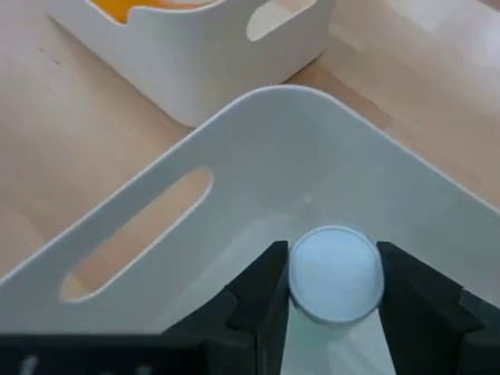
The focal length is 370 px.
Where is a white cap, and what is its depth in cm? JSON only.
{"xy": [337, 285], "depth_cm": 9.8}
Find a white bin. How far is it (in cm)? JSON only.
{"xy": [270, 140], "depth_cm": 14.4}
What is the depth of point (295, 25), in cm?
19.6
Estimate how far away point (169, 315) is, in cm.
15.5
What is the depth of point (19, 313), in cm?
9.1
